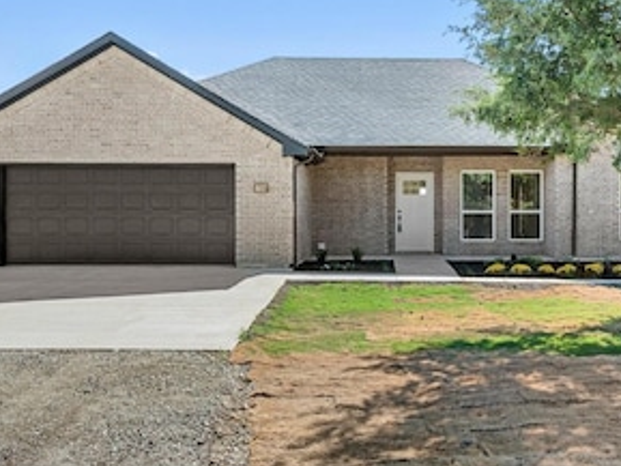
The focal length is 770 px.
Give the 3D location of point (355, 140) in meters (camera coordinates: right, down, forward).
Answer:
(1.15, -2.28, 19.05)

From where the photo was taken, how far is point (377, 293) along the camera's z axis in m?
13.1

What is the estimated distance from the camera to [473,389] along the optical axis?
21.5 ft

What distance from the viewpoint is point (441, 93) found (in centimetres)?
2152

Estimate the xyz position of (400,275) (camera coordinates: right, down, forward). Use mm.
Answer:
(1837, 863, 15422)

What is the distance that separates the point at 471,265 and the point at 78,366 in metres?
11.8

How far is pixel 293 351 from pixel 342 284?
6.17m

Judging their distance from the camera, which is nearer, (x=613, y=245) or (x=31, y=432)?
(x=31, y=432)

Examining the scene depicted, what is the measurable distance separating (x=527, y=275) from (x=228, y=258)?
6.61m

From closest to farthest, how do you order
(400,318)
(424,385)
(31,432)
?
(31,432) → (424,385) → (400,318)

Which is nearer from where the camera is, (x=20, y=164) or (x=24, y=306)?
(x=24, y=306)

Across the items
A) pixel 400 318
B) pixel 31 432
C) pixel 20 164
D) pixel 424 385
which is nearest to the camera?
pixel 31 432

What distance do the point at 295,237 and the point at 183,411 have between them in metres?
11.5

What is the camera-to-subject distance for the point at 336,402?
6.19 m

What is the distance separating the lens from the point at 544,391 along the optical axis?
6378mm

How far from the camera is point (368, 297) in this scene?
12.6 metres

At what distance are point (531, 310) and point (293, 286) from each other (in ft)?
15.4

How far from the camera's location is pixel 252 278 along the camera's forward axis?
15.4 metres

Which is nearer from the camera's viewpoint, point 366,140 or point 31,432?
point 31,432

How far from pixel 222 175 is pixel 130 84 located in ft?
9.21

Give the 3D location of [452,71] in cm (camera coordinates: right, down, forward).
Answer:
(430, -486, 2295)

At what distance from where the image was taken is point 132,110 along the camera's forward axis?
57.7ft

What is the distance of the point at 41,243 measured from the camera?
18.2m
